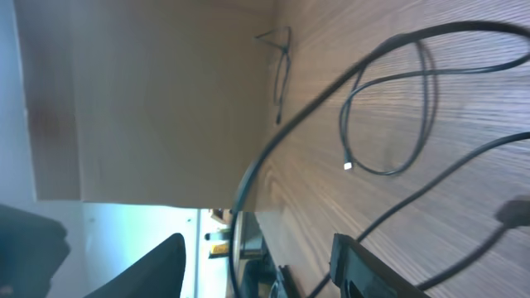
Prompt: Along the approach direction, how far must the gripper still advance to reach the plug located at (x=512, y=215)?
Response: approximately 2.4in

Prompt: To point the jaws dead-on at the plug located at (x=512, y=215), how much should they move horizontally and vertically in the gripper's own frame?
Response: 6.0in right, then 1.3in down

